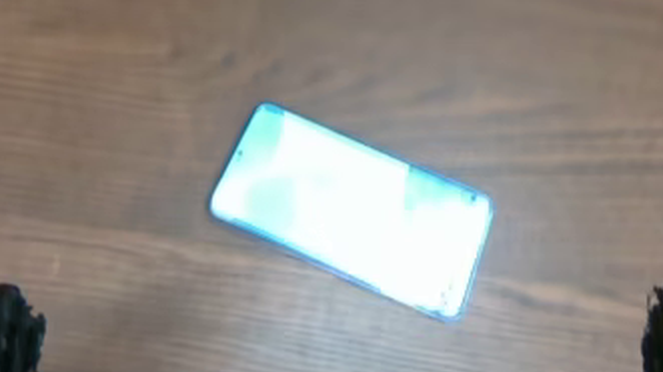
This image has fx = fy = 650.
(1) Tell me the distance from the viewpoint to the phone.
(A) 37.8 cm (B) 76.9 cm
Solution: (A)
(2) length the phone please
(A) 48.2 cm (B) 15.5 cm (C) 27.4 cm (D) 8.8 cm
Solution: (B)
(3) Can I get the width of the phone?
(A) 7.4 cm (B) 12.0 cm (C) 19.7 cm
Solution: (A)
